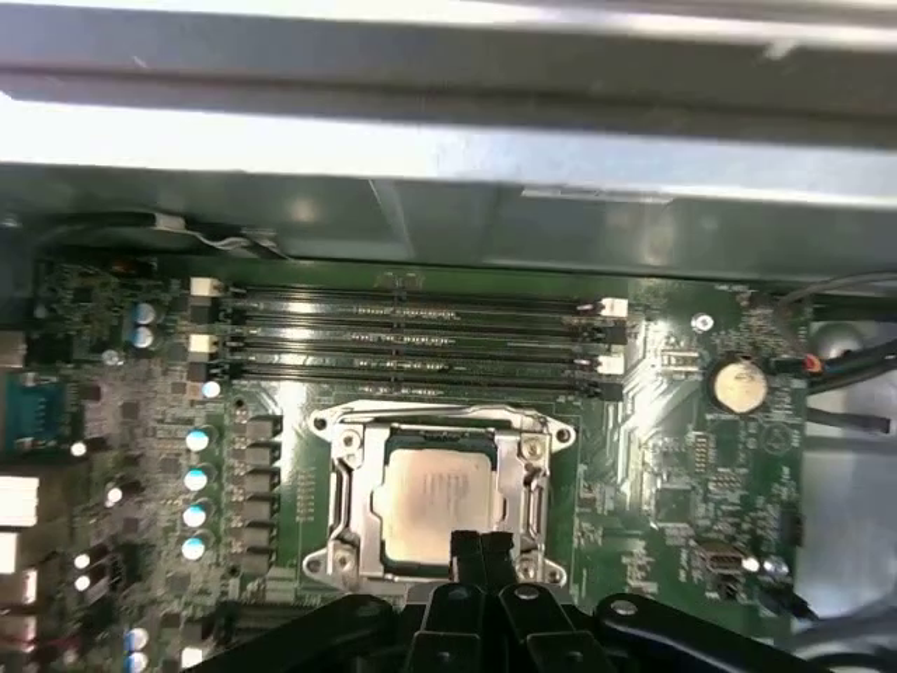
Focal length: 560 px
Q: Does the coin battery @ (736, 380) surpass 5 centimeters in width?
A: Nope
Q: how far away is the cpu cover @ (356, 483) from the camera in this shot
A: 21.0 centimeters
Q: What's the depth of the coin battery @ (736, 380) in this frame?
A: 21.1 centimeters
